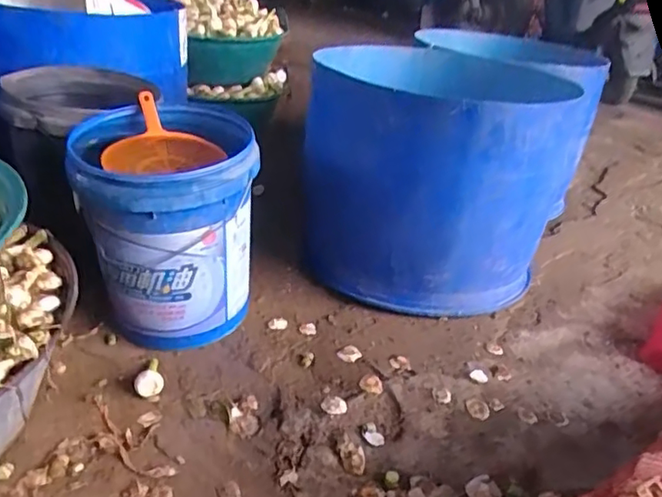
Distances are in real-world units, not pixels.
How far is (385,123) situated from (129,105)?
0.503m

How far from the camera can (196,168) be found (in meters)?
0.955

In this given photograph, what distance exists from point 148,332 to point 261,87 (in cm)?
136.2

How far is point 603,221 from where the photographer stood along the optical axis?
1994 millimetres

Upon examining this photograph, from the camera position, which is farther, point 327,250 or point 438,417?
point 327,250

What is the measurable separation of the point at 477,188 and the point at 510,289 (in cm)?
31.8

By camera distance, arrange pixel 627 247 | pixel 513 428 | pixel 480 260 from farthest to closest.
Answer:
pixel 627 247, pixel 480 260, pixel 513 428

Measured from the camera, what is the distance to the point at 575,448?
1.004m

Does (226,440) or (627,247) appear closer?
(226,440)

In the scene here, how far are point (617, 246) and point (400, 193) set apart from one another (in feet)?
3.236

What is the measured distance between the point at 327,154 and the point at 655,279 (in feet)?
3.571

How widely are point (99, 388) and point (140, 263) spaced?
0.237 meters

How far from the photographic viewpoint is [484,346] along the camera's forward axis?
121.9cm

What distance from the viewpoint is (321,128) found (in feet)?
4.098

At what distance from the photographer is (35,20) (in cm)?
134.1

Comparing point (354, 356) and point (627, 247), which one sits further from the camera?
point (627, 247)

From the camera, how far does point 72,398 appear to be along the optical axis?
1011 millimetres

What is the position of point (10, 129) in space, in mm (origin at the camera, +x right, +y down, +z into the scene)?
(-628, -233, 1144)

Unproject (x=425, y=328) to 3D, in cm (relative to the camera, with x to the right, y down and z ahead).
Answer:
(20.1, 16.9, 124.5)

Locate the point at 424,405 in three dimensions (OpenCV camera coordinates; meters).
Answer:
(0.168, 0.281, 1.046)

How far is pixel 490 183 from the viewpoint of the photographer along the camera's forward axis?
1113 millimetres

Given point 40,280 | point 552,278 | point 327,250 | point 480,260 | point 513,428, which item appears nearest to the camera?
point 40,280

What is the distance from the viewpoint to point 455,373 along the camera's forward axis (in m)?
1.125
